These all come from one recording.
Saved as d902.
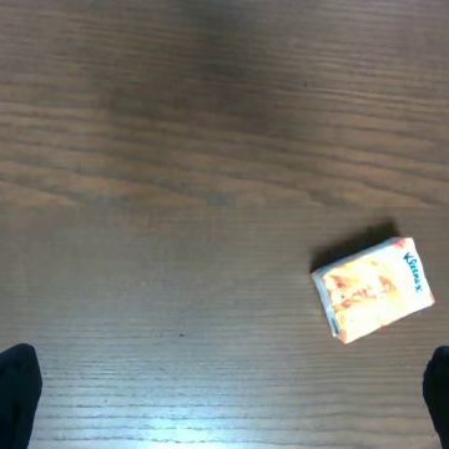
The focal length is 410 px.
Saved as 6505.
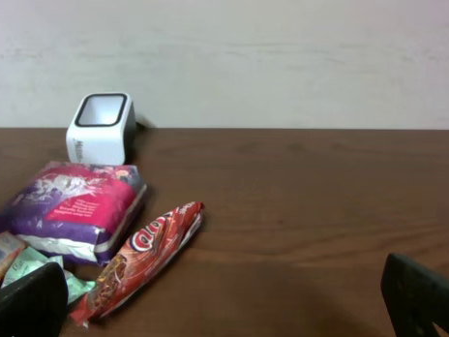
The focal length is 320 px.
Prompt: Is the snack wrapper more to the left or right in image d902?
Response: Right.

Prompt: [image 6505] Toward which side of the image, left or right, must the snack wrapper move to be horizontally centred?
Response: Right.

